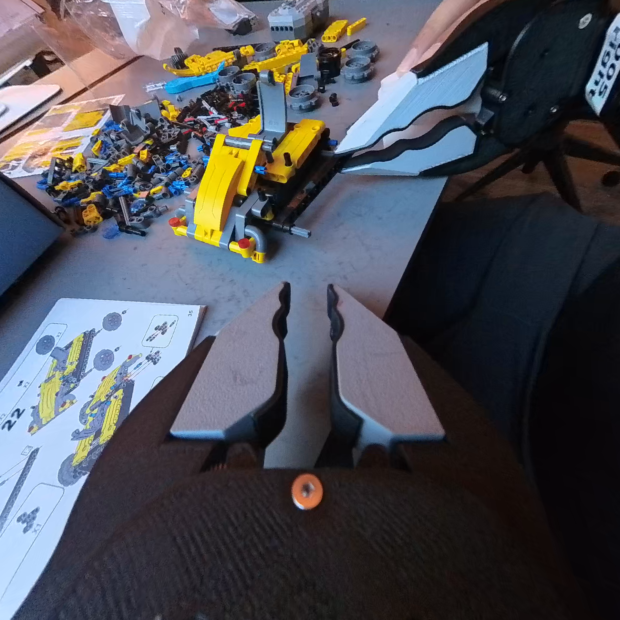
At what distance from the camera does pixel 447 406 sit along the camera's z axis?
7.0cm

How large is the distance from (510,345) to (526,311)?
3.9 cm

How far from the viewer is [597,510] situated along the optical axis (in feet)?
0.45

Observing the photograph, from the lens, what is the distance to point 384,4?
43.3 centimetres

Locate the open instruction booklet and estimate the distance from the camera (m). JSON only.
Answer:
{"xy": [100, 369], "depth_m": 0.168}

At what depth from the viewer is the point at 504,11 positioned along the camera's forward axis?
0.14 meters

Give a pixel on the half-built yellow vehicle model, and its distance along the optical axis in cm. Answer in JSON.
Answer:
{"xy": [248, 188], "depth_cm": 18.3}

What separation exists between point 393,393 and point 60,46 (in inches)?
25.19

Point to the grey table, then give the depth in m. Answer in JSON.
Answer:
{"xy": [352, 234], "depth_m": 0.197}

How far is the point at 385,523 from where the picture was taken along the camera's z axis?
0.05 meters

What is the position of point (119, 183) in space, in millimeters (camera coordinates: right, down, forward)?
(-198, -132, 271)

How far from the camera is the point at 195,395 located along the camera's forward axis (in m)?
0.07

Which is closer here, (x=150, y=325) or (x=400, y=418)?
(x=400, y=418)

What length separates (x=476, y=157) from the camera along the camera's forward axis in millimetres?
201

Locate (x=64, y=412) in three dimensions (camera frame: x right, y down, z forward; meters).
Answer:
(-0.146, 0.061, 0.155)

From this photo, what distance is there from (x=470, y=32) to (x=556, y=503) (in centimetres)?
28.1

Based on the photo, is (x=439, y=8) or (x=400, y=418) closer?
(x=400, y=418)

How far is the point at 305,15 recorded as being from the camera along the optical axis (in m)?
0.37

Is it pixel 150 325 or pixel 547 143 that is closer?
pixel 150 325

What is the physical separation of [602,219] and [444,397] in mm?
1398
